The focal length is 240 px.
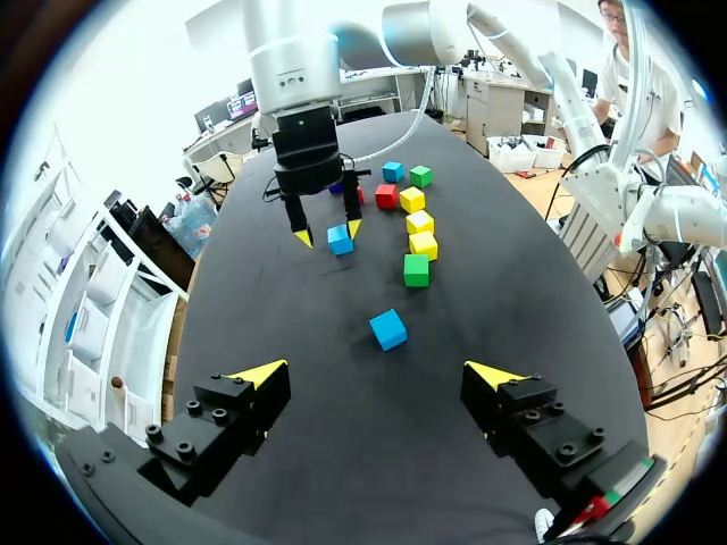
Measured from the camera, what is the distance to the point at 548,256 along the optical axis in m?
0.294

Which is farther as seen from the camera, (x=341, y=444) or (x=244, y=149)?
(x=244, y=149)

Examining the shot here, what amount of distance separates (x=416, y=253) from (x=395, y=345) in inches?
4.75

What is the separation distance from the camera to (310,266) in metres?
0.358

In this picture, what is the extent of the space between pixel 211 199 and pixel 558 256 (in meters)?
2.491

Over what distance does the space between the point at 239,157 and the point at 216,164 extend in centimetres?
21.4

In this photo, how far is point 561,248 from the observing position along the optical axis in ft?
0.974

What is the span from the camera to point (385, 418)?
219 millimetres

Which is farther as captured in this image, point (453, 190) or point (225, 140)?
point (225, 140)

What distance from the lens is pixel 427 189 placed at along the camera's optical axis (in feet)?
1.393

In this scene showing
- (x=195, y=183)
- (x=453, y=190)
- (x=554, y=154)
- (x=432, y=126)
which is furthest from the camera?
(x=195, y=183)

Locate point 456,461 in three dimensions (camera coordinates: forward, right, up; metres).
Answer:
(0.177, 0.082, -0.184)

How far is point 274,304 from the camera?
0.327 metres

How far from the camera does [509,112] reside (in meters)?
1.468

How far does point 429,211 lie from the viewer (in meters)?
0.386

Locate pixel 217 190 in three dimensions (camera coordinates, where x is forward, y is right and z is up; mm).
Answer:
(1863, -1529, 860)

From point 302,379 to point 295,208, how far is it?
0.217 metres

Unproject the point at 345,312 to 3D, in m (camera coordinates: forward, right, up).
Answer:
(0.301, -0.036, -0.044)

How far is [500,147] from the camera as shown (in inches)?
62.62

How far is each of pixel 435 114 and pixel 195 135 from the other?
3.087 metres

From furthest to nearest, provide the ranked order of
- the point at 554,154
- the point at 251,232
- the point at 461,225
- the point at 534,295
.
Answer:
the point at 554,154, the point at 251,232, the point at 461,225, the point at 534,295

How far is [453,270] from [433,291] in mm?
43

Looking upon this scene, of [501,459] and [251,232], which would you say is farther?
[251,232]
